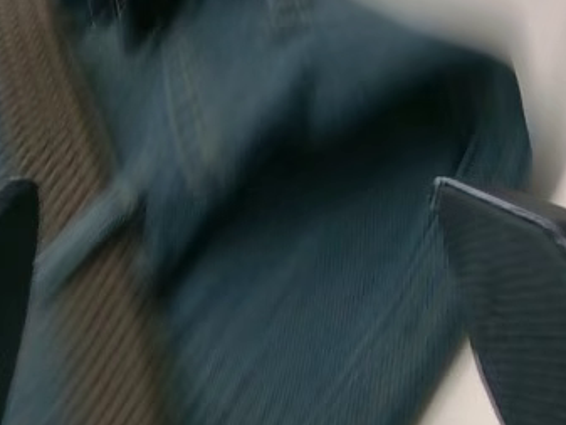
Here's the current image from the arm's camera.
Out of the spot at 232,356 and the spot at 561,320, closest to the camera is the spot at 561,320.
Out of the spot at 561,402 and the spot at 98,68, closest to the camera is the spot at 561,402.
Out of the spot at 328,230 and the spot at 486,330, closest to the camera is the spot at 486,330.
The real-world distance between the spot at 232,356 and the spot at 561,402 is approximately 0.104m.
